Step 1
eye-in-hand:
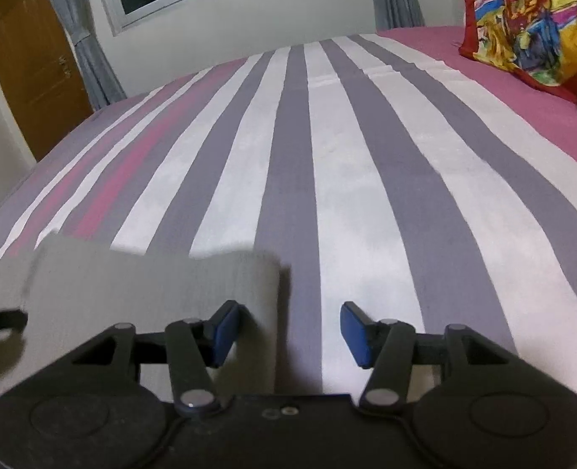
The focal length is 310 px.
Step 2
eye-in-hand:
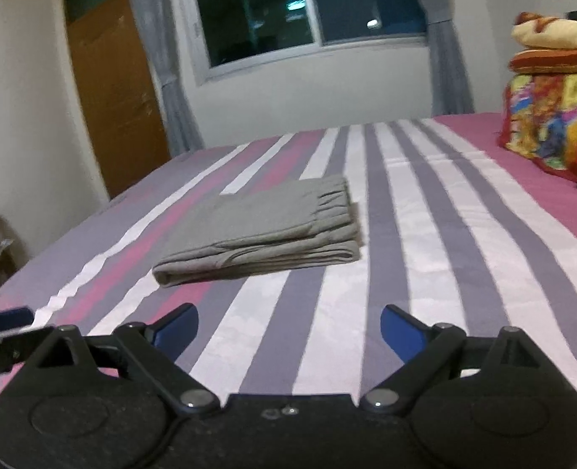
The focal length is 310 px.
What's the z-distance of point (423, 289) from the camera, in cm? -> 30.3
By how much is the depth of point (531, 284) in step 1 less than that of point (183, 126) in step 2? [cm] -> 170.3
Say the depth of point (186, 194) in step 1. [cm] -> 29.9
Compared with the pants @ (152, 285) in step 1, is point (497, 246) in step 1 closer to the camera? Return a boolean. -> true
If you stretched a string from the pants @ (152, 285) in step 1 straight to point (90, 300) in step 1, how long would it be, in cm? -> 6.2
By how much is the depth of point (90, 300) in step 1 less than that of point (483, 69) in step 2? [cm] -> 126.8
